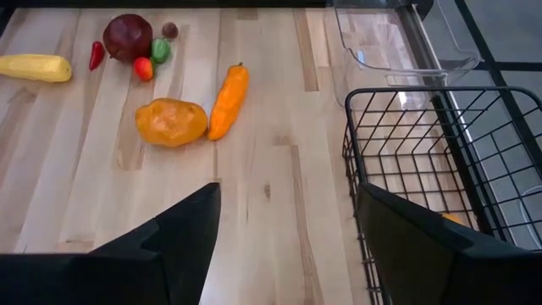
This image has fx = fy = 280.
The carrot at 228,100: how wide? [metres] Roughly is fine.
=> 0.04 m.
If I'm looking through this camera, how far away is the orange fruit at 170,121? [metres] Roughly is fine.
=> 0.35 m.
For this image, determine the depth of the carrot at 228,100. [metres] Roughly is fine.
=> 0.40 m.
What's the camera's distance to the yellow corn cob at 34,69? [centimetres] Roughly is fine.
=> 40 cm.
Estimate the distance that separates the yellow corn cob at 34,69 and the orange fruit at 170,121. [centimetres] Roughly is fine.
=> 24 cm.
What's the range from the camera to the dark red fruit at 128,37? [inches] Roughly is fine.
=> 16 in.
